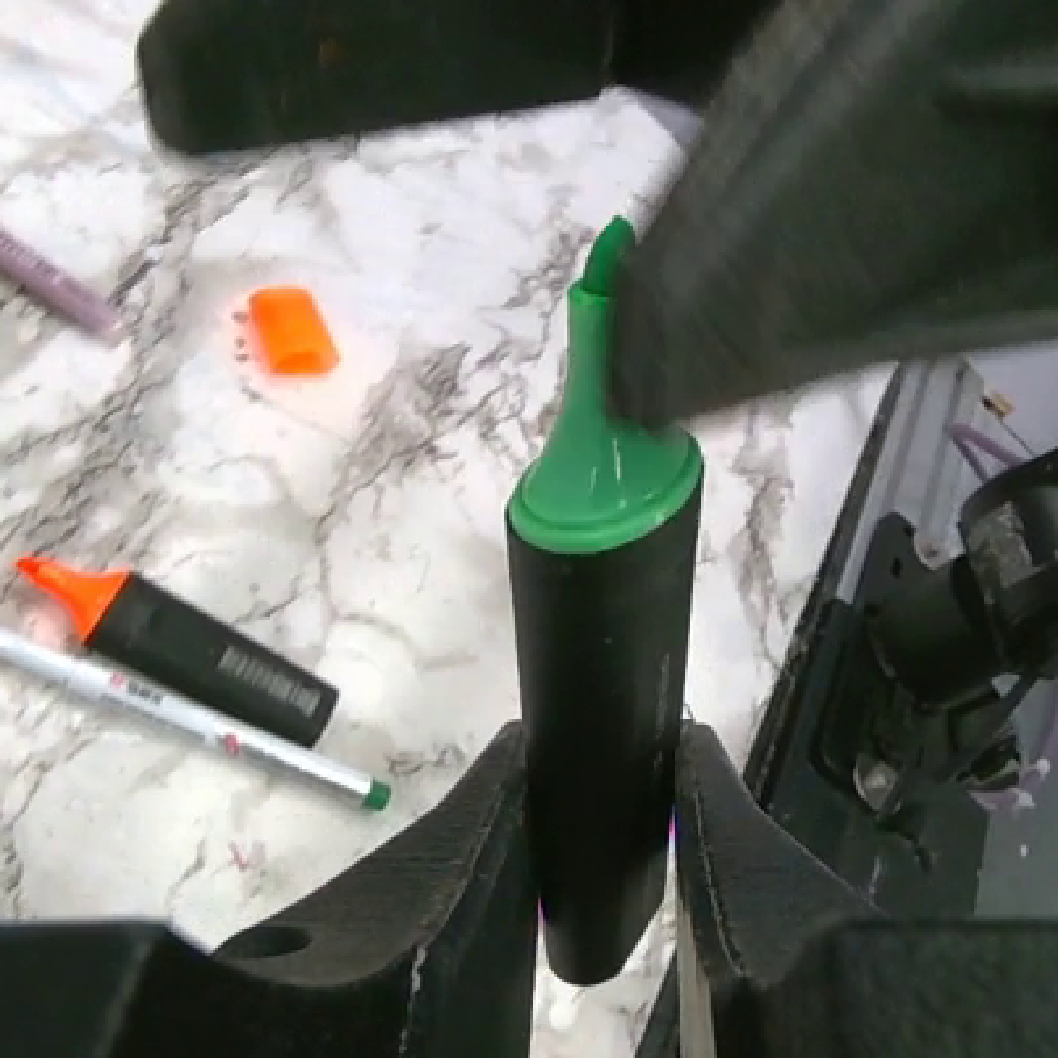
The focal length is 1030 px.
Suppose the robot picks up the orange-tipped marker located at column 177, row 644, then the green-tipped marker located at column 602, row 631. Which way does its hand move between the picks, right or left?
Right
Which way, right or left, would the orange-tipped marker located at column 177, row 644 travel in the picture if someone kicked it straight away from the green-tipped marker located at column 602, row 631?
Left
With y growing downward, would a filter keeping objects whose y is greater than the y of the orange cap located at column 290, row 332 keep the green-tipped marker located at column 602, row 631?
Yes
